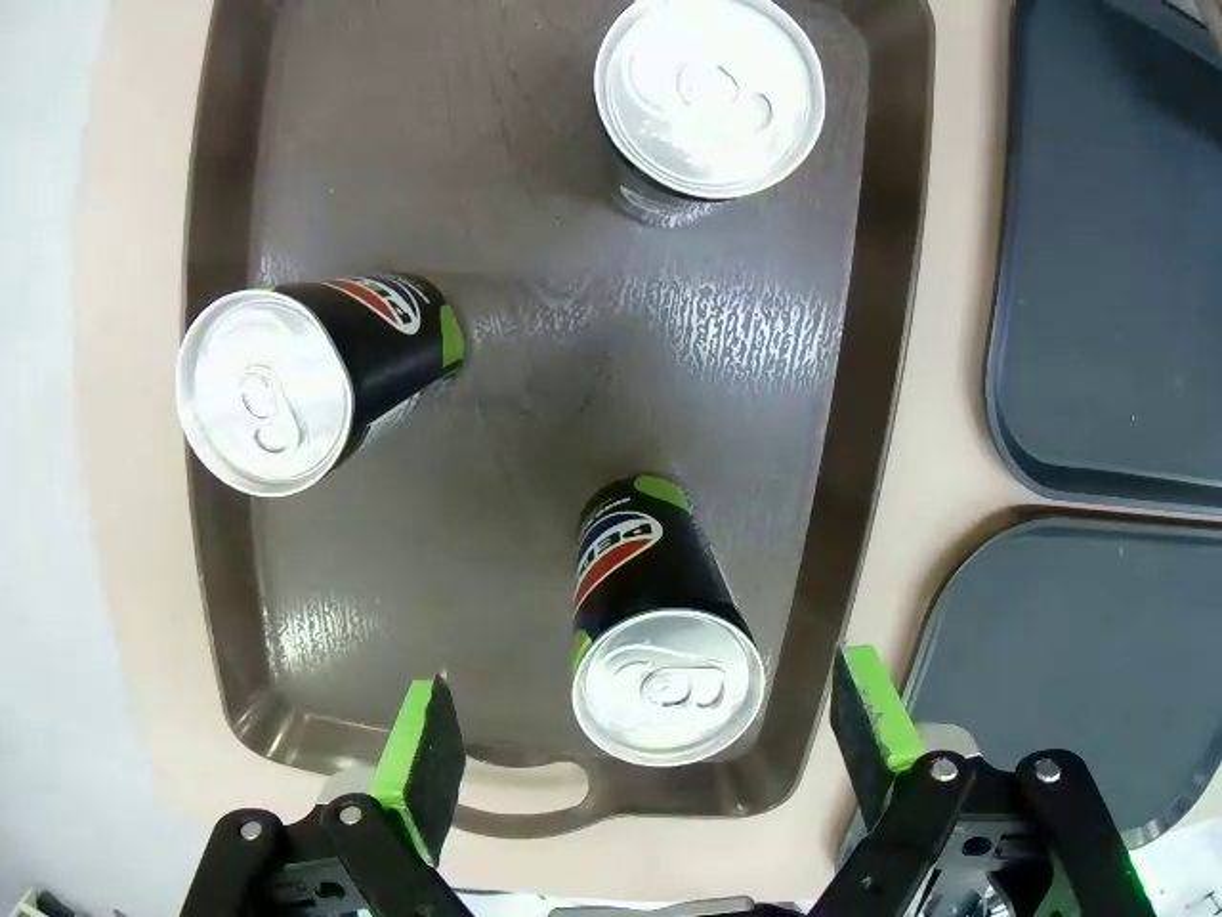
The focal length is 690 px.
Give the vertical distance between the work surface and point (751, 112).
11.9 cm
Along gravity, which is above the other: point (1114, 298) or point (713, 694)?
point (713, 694)
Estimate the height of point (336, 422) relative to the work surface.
11.9 cm
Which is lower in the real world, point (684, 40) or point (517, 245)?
point (517, 245)
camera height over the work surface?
27.2 cm
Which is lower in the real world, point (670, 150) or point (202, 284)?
point (202, 284)
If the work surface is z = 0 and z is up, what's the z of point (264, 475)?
12.0 cm
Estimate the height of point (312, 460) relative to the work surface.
11.9 cm
